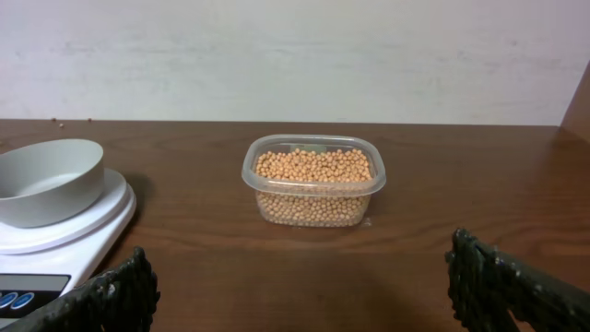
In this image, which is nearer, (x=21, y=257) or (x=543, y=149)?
(x=21, y=257)

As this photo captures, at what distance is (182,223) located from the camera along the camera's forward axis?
0.360 meters

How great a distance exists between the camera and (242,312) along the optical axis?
26.4 centimetres

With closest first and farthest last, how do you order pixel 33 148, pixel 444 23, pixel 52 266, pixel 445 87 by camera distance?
pixel 52 266
pixel 33 148
pixel 444 23
pixel 445 87

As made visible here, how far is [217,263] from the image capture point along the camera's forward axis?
31.0cm

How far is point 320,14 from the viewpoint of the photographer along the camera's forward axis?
0.518 meters

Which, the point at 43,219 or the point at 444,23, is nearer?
the point at 43,219

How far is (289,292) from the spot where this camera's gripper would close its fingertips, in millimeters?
204

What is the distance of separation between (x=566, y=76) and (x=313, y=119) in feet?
1.601

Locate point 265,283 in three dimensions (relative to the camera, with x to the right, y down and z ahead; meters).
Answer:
(-0.026, 0.115, 0.289)

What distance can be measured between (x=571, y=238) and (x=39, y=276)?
0.556 meters

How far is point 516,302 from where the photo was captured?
0.213 ft

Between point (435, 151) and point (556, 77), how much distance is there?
299 mm

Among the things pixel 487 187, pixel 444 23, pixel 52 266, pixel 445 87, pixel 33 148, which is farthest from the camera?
pixel 445 87

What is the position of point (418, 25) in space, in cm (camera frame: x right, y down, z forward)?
(22.4, -24.6, 52.5)

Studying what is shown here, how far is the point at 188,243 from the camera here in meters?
0.332

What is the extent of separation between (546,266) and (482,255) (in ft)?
1.069

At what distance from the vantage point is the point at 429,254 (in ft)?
1.054

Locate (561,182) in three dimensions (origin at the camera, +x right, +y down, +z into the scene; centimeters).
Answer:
(40.3, 2.7, 44.2)

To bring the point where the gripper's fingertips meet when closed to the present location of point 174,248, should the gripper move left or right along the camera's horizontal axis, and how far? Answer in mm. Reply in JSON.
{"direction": "left", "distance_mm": 128}

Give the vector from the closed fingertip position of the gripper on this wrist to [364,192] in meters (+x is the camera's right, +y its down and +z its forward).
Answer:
(0.074, -0.006, 0.211)

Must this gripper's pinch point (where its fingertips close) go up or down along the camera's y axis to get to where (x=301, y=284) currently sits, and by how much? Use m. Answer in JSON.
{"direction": "down", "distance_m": 0.081}

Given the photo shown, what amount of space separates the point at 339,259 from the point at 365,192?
76 mm

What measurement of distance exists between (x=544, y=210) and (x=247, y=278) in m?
0.386

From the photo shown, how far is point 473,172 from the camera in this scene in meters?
0.461

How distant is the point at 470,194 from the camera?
1.364ft

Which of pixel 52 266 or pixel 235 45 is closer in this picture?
pixel 52 266
